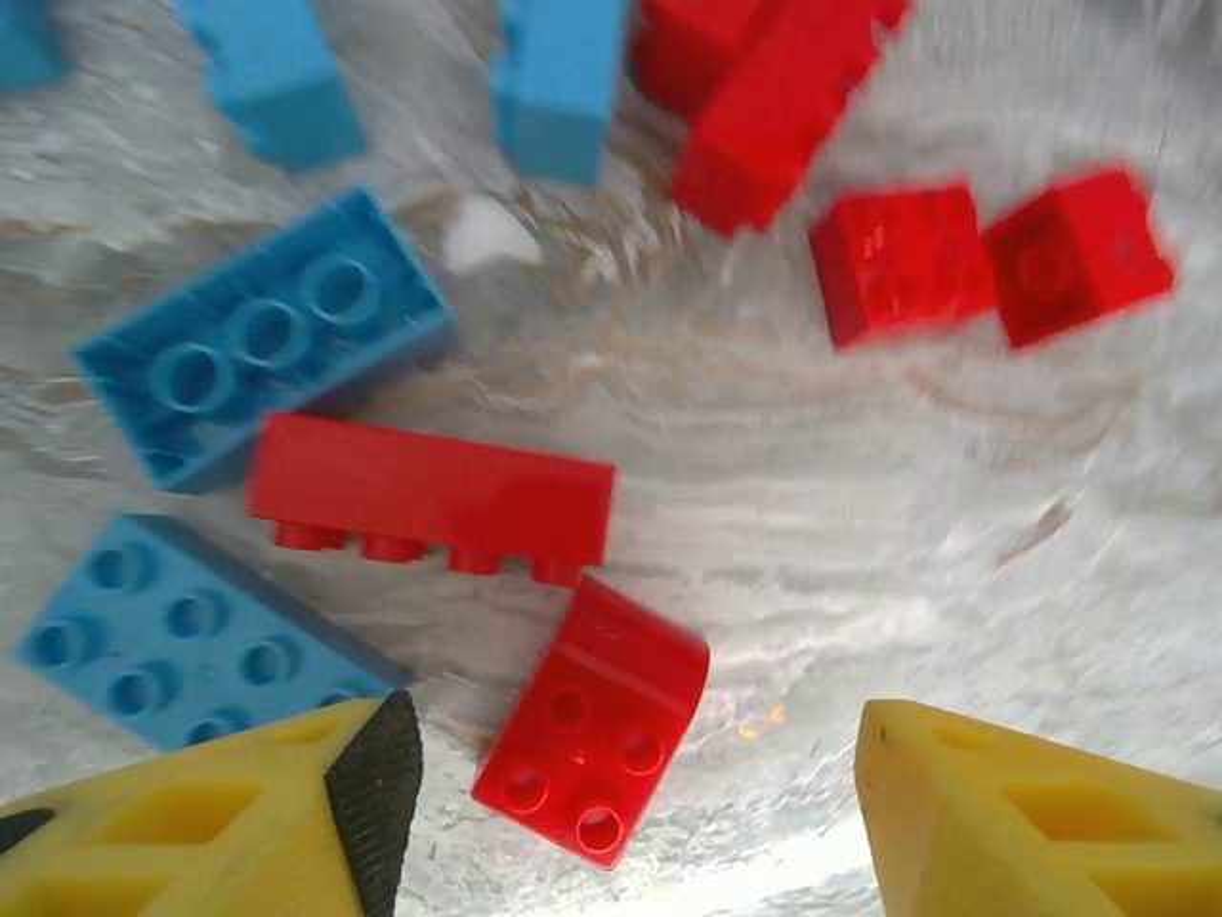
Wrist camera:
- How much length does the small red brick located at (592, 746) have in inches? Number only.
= 1.9
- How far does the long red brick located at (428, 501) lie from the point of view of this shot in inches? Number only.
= 5.3
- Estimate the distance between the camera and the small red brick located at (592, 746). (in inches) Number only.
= 5.6
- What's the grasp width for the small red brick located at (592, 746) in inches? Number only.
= 1.2
